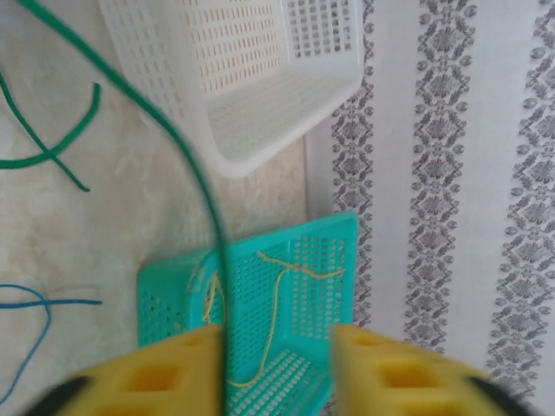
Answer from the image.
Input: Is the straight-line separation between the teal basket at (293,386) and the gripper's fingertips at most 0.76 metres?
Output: Yep.
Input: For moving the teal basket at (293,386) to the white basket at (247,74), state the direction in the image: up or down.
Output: up
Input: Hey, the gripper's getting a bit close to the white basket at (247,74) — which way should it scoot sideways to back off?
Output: right
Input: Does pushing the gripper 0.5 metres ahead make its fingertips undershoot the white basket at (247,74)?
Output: Nope.
